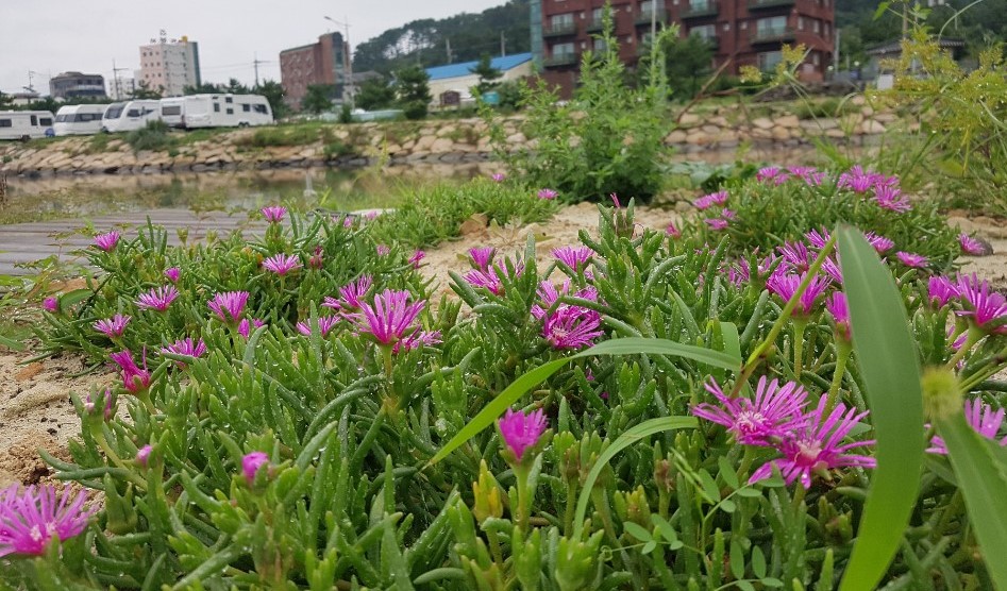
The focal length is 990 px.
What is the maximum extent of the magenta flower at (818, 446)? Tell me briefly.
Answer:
It's about 4.6 centimetres long.
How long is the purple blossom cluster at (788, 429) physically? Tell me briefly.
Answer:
Somewhere around 6.3 centimetres.
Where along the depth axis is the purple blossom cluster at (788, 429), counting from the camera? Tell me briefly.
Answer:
33.3 centimetres, roughly.
